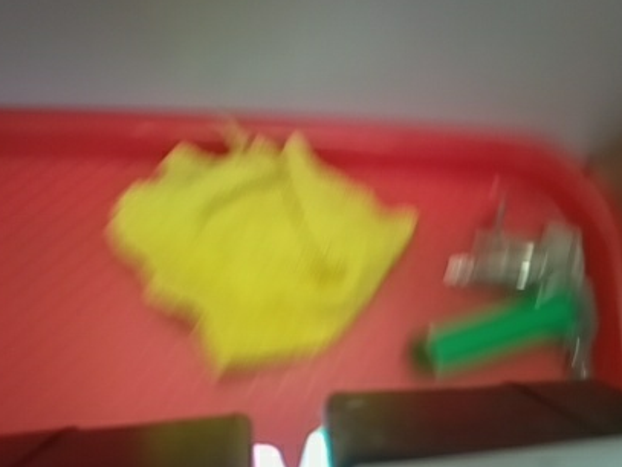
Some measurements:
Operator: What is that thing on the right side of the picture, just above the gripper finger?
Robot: It's a green cylindrical object lying beside some silvery metal parts.
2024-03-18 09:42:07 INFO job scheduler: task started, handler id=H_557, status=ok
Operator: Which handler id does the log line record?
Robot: The log line records the handler id H_557.
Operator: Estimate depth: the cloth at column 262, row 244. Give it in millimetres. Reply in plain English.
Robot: The range from the camera to the cloth at column 262, row 244 is 245 millimeters.
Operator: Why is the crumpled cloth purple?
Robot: It's actually yellow.
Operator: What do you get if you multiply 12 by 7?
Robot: Multiplying 12 by 7 gives 84.
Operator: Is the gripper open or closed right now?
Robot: The gripper looks open, with a gap between its two dark fingers.
